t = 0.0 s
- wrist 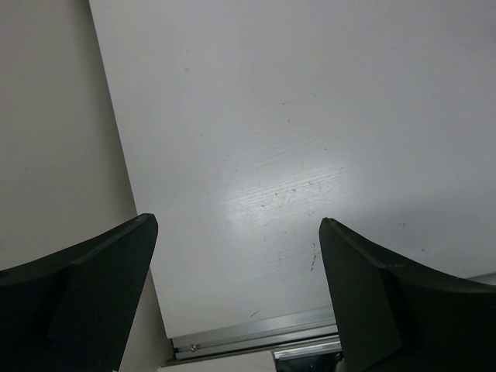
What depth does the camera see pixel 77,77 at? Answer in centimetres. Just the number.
51.1
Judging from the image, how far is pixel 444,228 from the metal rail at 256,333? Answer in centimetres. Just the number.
29.6
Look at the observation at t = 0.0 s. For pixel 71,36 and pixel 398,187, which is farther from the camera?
pixel 71,36
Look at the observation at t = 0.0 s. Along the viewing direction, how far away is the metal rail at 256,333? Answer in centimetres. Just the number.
44.8
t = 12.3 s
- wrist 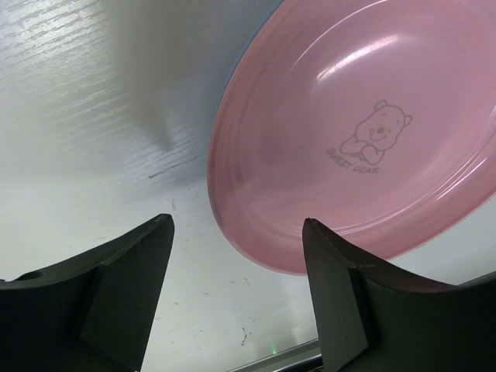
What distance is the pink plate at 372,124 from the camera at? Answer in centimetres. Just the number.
16.9
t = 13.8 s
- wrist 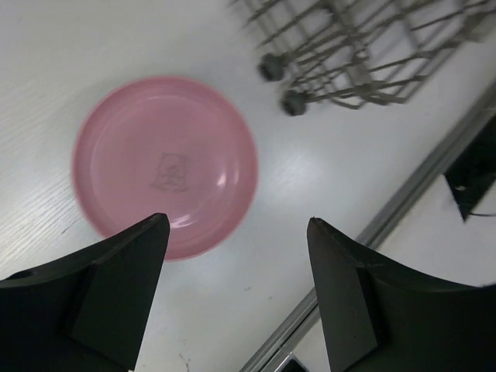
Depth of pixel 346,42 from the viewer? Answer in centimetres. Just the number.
44.1
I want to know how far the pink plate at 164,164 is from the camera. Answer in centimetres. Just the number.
34.1
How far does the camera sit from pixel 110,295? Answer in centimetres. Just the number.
9.2
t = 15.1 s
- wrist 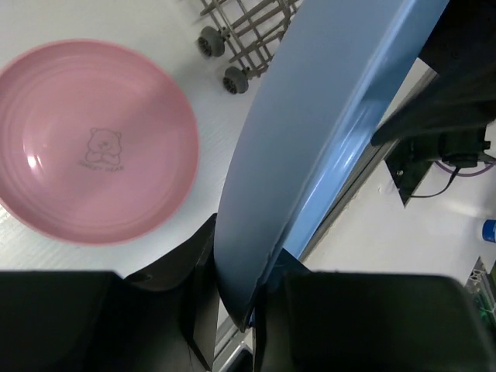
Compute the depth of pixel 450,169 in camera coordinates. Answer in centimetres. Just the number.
70.9
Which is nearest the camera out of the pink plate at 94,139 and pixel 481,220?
pink plate at 94,139
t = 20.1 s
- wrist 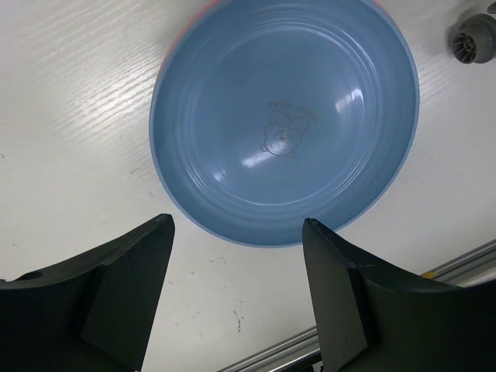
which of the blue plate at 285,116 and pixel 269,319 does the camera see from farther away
pixel 269,319
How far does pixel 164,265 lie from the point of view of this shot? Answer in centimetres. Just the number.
14.0
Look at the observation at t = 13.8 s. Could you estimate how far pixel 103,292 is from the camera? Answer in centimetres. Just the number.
8.8
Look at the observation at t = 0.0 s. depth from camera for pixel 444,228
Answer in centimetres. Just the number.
38.4
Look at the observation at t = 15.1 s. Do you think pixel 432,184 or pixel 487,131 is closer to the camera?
pixel 487,131
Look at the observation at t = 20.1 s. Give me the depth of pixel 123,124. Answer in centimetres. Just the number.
24.5
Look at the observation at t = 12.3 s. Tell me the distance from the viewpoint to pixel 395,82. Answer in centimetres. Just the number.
15.6
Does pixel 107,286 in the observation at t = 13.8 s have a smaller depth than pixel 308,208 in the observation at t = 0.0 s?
Yes
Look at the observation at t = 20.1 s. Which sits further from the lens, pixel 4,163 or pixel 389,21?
pixel 4,163
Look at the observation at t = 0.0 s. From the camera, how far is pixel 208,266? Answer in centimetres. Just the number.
47.2
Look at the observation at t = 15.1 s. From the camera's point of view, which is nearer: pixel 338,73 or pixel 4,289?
pixel 4,289
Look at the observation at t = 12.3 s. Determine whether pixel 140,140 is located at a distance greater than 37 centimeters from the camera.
No
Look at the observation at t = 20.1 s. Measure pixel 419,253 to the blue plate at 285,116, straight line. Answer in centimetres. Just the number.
24.7
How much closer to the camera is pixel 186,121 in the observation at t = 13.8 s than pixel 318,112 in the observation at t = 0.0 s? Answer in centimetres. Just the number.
9.0
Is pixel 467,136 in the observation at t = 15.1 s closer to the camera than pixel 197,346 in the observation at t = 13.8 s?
No
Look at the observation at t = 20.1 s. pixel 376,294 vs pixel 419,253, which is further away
pixel 419,253
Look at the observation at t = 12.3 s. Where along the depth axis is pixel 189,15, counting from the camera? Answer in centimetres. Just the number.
12.7
